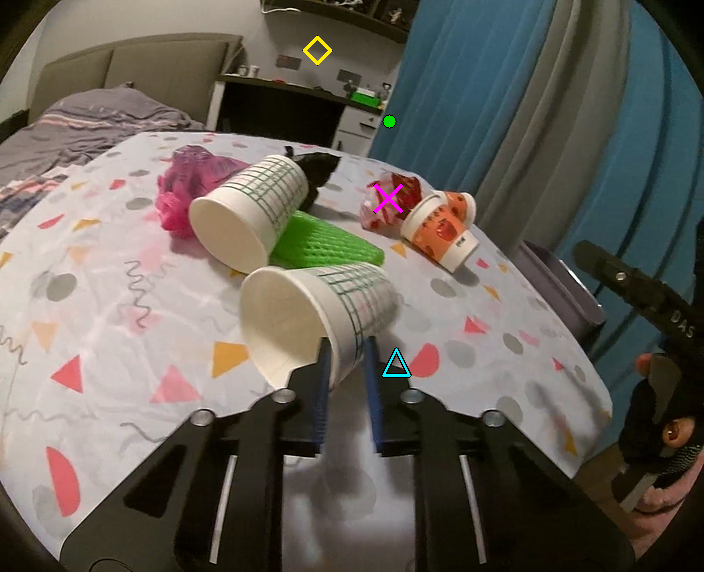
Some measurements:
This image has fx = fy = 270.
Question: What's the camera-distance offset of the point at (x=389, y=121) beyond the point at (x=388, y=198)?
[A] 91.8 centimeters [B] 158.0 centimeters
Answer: A

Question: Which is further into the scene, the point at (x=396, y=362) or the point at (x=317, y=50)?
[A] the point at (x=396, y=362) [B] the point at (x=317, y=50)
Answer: B

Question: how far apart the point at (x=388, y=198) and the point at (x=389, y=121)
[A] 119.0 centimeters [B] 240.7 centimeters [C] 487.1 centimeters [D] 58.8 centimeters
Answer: A

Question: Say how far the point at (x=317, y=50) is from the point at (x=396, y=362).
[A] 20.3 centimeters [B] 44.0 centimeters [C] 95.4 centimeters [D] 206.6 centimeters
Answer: D

